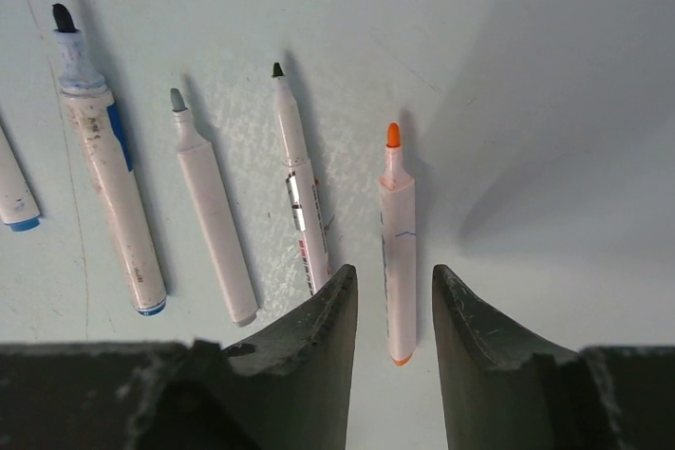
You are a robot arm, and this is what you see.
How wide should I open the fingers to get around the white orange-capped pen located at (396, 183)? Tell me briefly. Close to 12 mm.
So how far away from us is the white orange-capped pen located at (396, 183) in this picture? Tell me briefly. Its depth is about 136 mm.
